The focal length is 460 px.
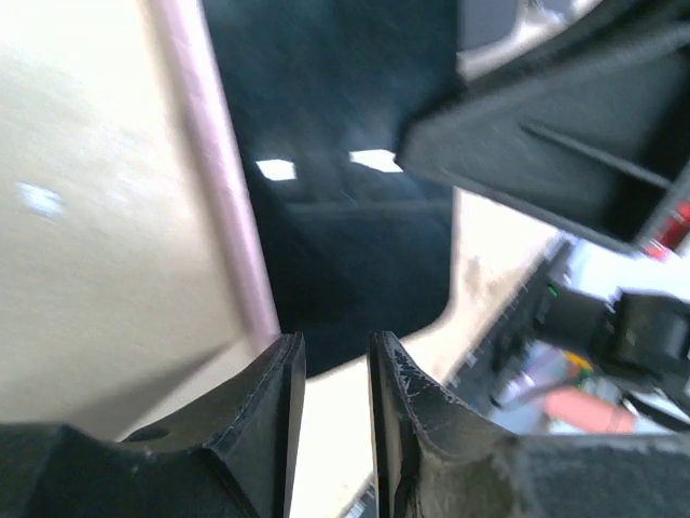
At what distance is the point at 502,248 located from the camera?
359 mm

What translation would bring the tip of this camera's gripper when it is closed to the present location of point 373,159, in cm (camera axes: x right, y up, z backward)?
(1.2, 6.0, -0.9)

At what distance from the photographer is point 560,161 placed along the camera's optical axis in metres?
0.138

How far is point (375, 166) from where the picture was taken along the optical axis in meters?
0.159

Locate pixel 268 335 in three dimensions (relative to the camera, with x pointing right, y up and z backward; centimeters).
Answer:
(-2.5, -2.5, -15.5)

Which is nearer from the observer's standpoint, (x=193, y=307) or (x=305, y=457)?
(x=193, y=307)

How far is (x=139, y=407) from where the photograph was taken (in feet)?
0.429

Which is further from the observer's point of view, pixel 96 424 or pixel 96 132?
pixel 96 424

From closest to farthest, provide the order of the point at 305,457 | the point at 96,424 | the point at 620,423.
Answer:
1. the point at 96,424
2. the point at 305,457
3. the point at 620,423

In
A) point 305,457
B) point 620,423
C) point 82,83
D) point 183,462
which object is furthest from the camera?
point 620,423

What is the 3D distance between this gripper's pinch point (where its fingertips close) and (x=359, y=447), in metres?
0.136

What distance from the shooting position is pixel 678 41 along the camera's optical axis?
0.375ft

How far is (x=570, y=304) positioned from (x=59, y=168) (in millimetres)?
446

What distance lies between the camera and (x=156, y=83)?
0.352 ft

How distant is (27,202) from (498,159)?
0.118m

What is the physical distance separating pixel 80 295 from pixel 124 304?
1.2 cm

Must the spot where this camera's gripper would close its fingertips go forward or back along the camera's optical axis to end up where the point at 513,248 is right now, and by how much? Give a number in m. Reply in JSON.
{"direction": "forward", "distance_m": 0.237}

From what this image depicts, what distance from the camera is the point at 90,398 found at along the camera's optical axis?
0.387 feet

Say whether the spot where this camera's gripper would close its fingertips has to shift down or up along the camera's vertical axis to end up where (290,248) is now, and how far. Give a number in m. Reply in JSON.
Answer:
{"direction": "up", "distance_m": 0.030}

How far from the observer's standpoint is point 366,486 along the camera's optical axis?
0.283 meters

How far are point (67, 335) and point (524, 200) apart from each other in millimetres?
129

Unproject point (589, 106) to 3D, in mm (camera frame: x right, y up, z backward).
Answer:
(70, 43, -129)

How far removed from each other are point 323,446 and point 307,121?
15.8 cm

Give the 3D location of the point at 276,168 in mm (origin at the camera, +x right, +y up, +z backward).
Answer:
(-19, 26, -133)

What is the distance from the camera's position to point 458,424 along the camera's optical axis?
7.4 cm

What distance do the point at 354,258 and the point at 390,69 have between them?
64 mm

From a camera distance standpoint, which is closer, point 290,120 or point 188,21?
point 188,21
